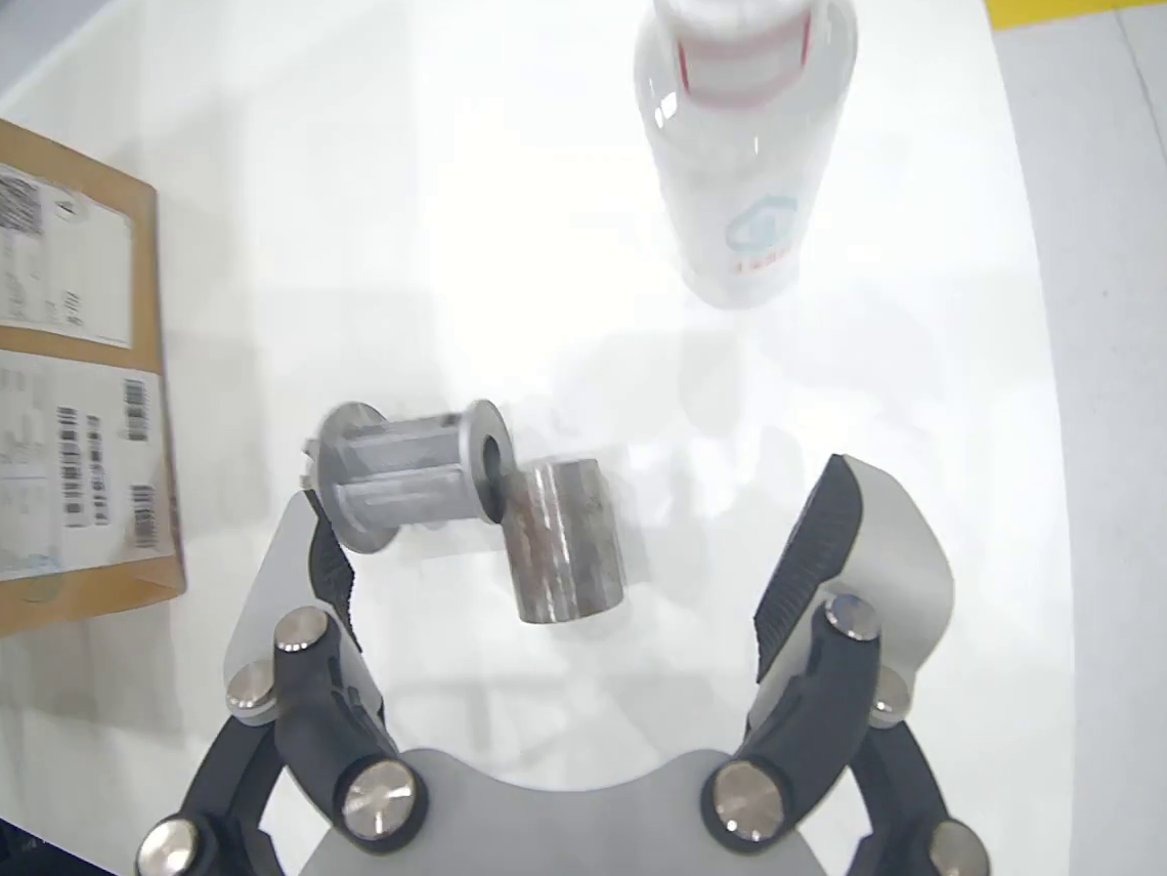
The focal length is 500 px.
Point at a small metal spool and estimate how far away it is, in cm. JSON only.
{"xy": [407, 478], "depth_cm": 16.9}
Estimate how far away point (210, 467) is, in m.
0.261
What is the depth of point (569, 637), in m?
0.202
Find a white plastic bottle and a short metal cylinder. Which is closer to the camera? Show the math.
White plastic bottle: at (745, 126), depth ≈ 8.2 cm
Short metal cylinder: at (566, 546), depth ≈ 17.0 cm
Compare the depths: 8.2 < 17.0
Answer: white plastic bottle
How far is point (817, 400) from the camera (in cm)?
17.2
